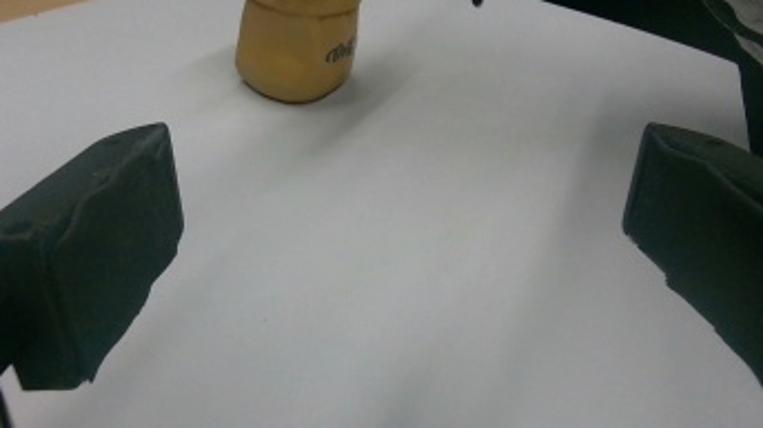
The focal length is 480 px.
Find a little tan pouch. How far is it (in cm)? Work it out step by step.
Location: (298, 34)
Edge pixels: (243, 17), (355, 33)
Size in pixels = sqrt((355 - 243)^2 + (33 - 17)^2) = 113 px
Real size: about 7.1 cm
Distance = focal length * real size / size in pixels = 480 * 7.1 / 113 = 30.2 cm
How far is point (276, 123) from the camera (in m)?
0.301
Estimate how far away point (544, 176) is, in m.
0.296
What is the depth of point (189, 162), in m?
0.260
